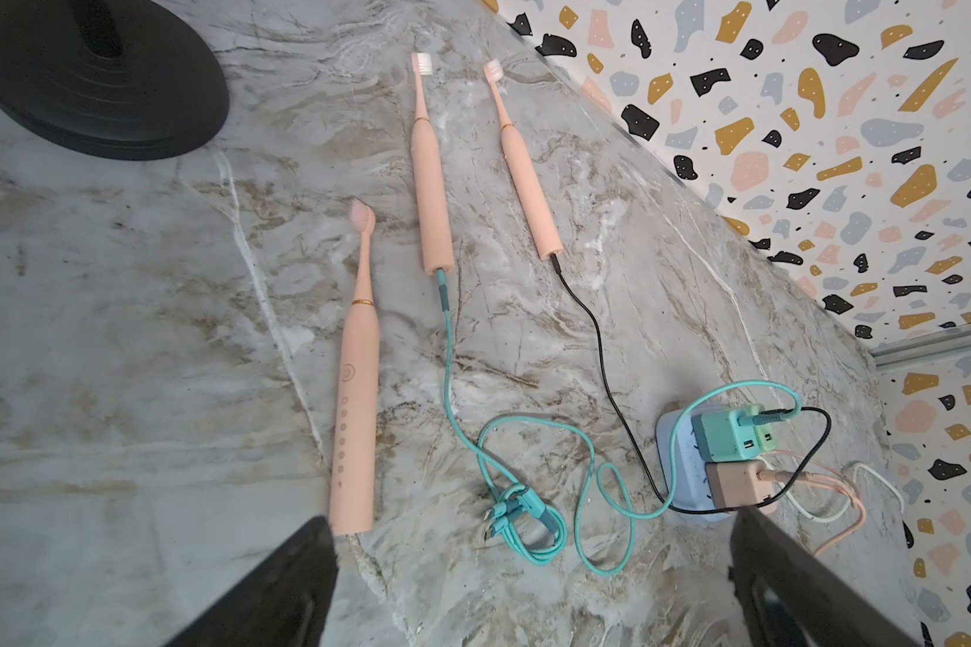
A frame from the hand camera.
(1) What forward advance puts the fingertips level with the pink charger at pixel column 734, row 483?
Solution: 0.181 m more.
(2) Do you need to move left to be aligned with the teal charger at pixel column 721, row 434? (yes/no)
Solution: No.
(3) Is the free toothbrush within a radius of 0.08 m around the gripper fingertips? (yes/no)
Solution: No.
(4) If we only count the gripper's forward direction, how far is the teal charger at pixel column 721, row 434 from the fingertips?
Solution: 0.204 m in the pointing direction.
(5) Which direction, left or right, aligns the end effector with the pink charger at pixel column 734, row 483?
Solution: It's right for the pink charger at pixel column 734, row 483.
